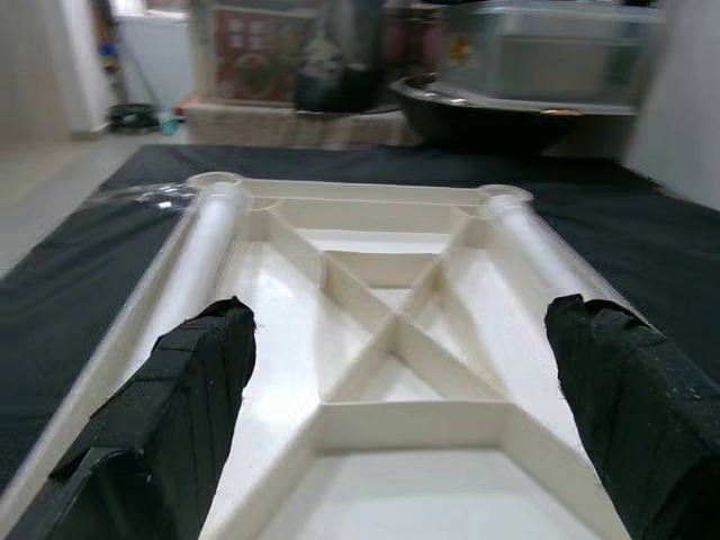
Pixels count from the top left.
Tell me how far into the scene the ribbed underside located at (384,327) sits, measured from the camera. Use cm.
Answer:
27.9
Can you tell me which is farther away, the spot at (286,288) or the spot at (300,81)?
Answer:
spot at (300,81)
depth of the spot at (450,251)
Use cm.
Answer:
38.3
